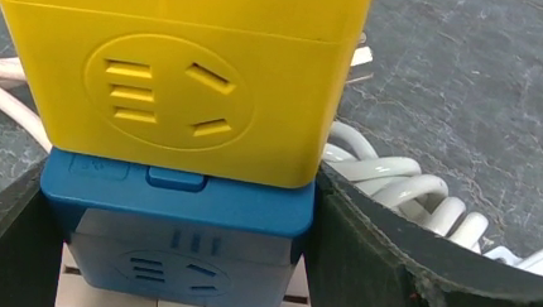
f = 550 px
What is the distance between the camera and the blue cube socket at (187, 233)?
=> 0.12 m.
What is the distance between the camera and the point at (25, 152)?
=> 0.22 m.
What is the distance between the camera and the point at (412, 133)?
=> 0.24 m.
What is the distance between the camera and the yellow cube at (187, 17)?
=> 0.08 m.
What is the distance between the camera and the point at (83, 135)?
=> 0.10 m.
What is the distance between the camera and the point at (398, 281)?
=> 0.08 m.
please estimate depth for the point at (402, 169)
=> 0.20 m.
